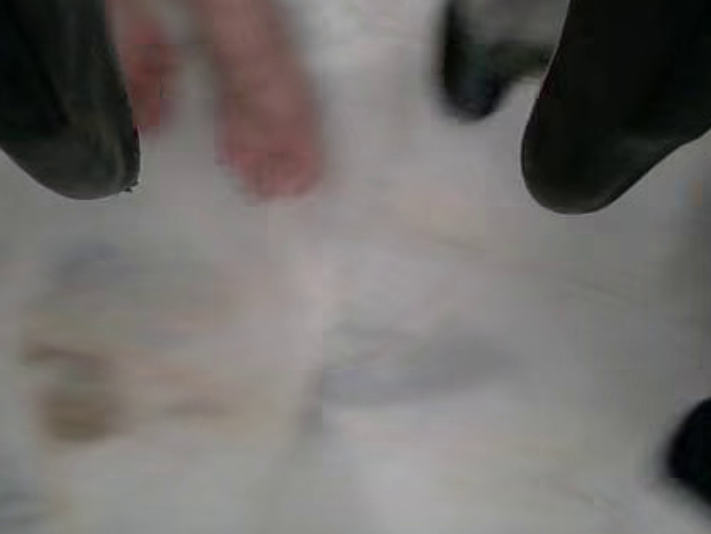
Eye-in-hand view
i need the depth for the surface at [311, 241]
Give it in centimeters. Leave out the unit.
65.0
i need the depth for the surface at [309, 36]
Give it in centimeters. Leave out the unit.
62.1
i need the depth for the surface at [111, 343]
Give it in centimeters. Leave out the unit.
73.6
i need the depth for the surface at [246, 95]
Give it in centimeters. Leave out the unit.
51.3
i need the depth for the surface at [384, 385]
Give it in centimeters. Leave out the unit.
66.5
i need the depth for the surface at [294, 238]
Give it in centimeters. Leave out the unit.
65.1
